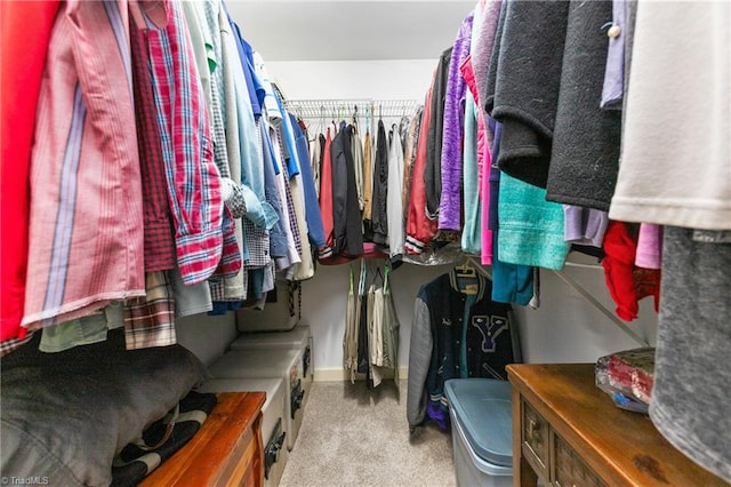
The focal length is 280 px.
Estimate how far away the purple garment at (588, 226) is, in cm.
42.2
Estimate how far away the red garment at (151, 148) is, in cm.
42.3
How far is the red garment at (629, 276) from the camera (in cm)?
40.6
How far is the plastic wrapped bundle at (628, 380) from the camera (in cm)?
55.1
